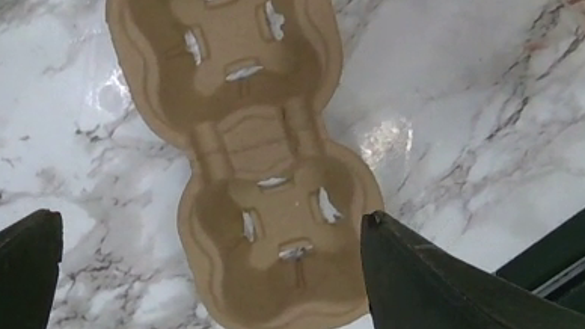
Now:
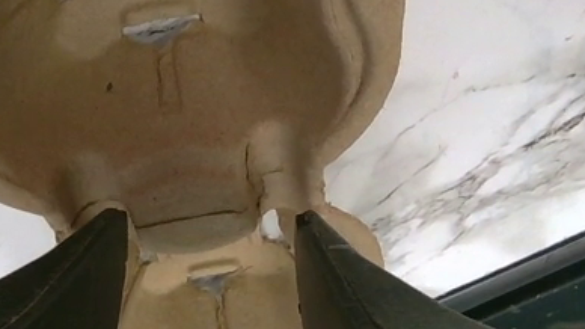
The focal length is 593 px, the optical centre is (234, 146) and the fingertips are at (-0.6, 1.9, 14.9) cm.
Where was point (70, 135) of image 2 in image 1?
[198, 117]
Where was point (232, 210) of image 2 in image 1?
[277, 140]
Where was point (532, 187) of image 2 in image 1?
[510, 173]
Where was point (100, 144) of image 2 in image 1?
[211, 112]
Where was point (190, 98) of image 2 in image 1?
[254, 90]
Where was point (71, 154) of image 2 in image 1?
[198, 124]
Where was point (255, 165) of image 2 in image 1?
[290, 122]
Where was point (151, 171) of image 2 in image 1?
[234, 120]
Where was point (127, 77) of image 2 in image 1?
[226, 94]
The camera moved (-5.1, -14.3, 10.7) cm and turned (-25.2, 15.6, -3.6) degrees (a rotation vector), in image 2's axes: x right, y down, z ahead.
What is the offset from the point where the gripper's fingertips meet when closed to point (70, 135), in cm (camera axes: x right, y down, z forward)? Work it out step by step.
In image 1: (198, 117)
Lens distortion: small
With the camera's turn undone = (198, 117) rotated by (25.2, -15.6, 3.6) degrees = (21, -191)
Disparity in y = -191 − 135 = -326 px
Pixels from centre = -191 − 146 = -337 px
Depth = (focal length × move down − pixels from centre × move ahead) / disparity = (593 × (-14.3) − (-337) × 10.7) / (-326) = (-8479.9 − (-3605.9)) / (-326) = -4874 / (-326) = 15.0 cm
Right of the camera = (x − centre x) × depth / focal length = (70 − 234) × 15.0 / 593 = -4.1 cm
Down from the camera = (y − centre y) × depth / focal length = (135 − 146) × 15.0 / 593 = -0.3 cm
From the fingertips = (right, down, depth) − fingertips = (-4.1, -0.3, 15.0) − (-0.6, 1.9, 14.9) = (-3.5, -2.2, 0.1) cm
Would closing now pinch that exact spot? no
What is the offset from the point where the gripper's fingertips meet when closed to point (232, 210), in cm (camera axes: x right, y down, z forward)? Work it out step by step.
In image 1: (277, 140)
Lens distortion: small
With the camera's turn undone = (277, 140) rotated by (25.2, -15.6, 3.6) degrees = (116, -147)
Disparity in y = -147 − 210 = -357 px
Pixels from centre = -147 − 146 = -293 px
Depth = (focal length × move down − pixels from centre × move ahead) / disparity = (593 × (-14.3) − (-293) × 10.7) / (-357) = (-8479.9 − (-3135.1)) / (-357) = -5344.8 / (-357) = 15.0 cm
Right of the camera = (x − centre x) × depth / focal length = (232 − 234) × 15.0 / 593 = -0.1 cm
Down from the camera = (y − centre y) × depth / focal length = (210 − 146) × 15.0 / 593 = 1.6 cm
From the fingertips = (right, down, depth) − fingertips = (-0.1, 1.6, 15.0) − (-0.6, 1.9, 14.9) = (0.5, -0.3, 0.1) cm
Would closing now pinch that exact spot? yes
